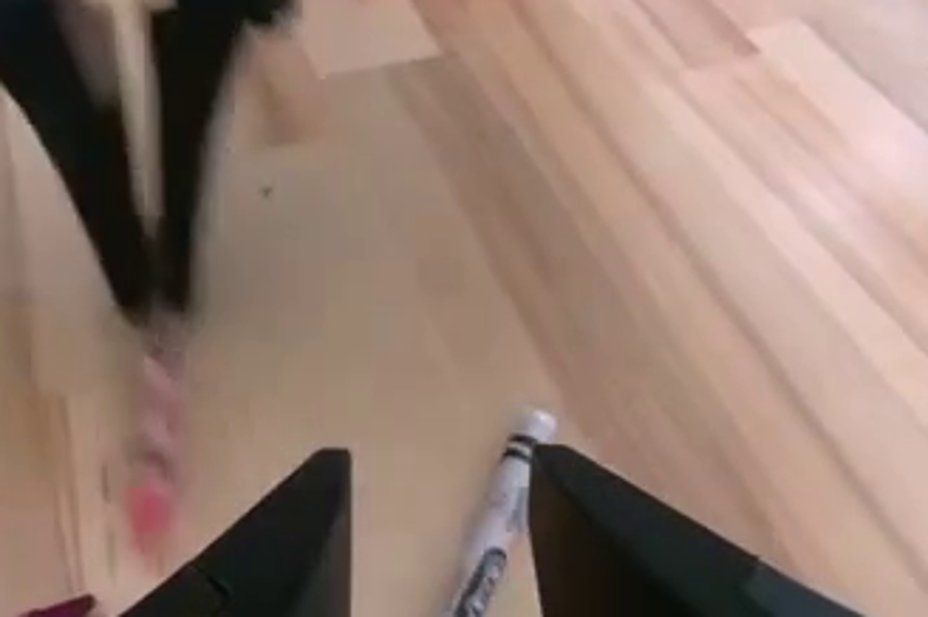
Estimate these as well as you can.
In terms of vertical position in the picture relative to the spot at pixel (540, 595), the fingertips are further up.
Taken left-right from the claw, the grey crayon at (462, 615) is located 8 mm right.
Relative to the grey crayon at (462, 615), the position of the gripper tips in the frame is higher.
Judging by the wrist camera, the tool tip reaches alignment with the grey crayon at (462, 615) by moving down.
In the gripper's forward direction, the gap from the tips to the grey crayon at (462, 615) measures 49 mm.
